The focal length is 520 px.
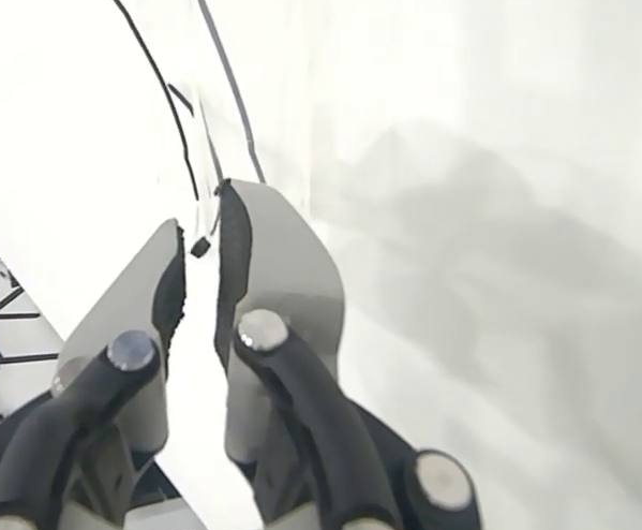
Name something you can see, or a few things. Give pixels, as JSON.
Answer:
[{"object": "zip ties", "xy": [149, 50]}]

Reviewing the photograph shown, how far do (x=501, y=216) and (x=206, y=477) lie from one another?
0.660ft

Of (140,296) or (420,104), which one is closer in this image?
(140,296)

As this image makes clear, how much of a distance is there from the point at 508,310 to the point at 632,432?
0.102 feet

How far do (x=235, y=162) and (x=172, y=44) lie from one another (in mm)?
57

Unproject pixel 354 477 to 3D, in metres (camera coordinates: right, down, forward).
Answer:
(0.004, 0.028, 0.069)

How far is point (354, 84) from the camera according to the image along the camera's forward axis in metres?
0.135

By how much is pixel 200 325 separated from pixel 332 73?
12.7cm

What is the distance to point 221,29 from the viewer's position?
0.160m

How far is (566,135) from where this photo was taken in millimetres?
110

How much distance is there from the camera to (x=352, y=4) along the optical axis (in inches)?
5.08

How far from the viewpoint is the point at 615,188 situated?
10.7 centimetres

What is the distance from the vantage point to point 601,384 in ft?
0.391

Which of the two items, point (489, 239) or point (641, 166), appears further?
point (489, 239)

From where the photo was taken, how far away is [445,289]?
135 millimetres

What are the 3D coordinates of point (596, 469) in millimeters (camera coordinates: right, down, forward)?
(57, 43, 125)

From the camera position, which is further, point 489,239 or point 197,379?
point 197,379

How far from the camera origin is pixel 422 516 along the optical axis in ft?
0.235
